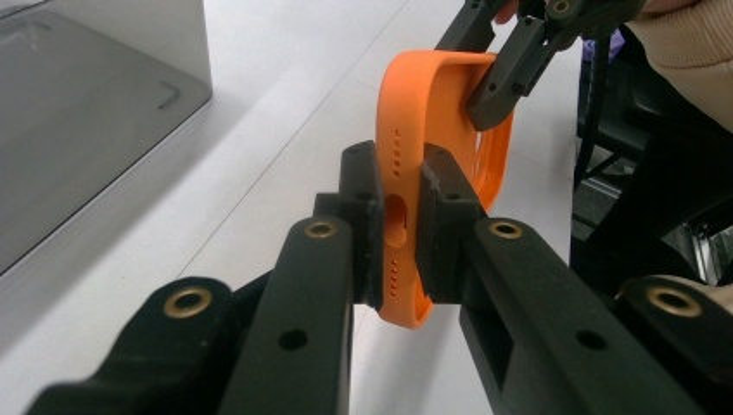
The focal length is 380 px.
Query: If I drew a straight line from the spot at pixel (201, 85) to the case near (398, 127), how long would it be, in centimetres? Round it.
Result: Just about 22 centimetres.
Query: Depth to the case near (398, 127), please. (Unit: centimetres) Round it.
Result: Somewhere near 10 centimetres.
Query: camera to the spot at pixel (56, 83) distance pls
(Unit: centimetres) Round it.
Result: It's roughly 24 centimetres from the lens.
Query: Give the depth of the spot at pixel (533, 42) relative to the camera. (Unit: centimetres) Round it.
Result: Close to 15 centimetres.
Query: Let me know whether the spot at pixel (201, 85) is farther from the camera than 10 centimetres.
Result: yep
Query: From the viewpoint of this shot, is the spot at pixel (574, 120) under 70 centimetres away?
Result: yep
